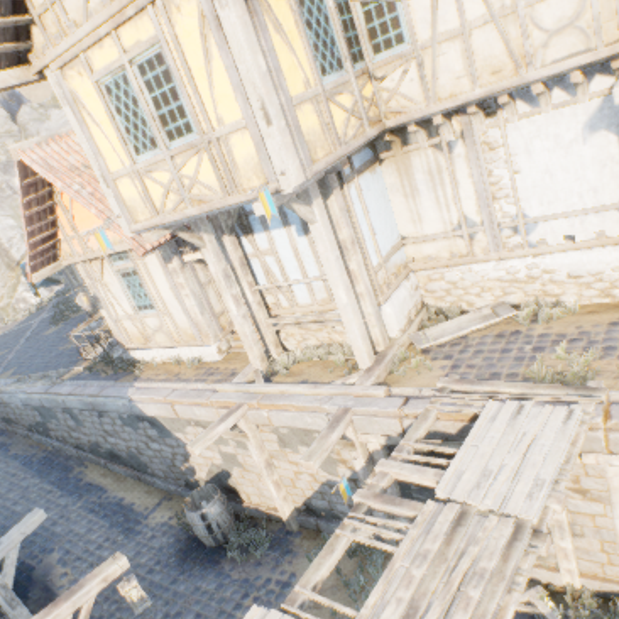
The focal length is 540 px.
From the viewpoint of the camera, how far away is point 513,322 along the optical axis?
34.4ft

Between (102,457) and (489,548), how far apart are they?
1329 cm

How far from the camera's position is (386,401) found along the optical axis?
9184 mm

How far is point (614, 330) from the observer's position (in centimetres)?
916

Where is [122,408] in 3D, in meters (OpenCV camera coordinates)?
(-4.84, 2.59, 13.46)

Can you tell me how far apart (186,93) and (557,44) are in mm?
5326

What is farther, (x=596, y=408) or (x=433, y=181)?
(x=433, y=181)

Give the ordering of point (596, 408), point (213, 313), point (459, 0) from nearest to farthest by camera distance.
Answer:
point (596, 408)
point (459, 0)
point (213, 313)

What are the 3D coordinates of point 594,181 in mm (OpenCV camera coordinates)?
(4613, -2034, 9421)

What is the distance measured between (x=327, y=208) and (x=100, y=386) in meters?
9.00

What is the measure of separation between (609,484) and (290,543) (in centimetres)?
670

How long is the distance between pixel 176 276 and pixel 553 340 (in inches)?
327

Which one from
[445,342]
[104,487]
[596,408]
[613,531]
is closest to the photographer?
[596,408]

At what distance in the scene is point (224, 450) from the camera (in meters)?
12.2

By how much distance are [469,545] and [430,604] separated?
2.76ft

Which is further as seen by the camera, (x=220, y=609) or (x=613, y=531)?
(x=220, y=609)

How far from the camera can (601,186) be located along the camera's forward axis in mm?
9407

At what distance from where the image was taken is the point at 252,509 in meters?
12.6

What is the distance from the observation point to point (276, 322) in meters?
11.9

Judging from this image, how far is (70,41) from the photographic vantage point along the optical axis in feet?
27.7

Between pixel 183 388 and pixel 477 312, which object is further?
pixel 183 388

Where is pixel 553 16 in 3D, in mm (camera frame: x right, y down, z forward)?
(3360, -4042, 8153)

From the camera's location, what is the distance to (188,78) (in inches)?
306
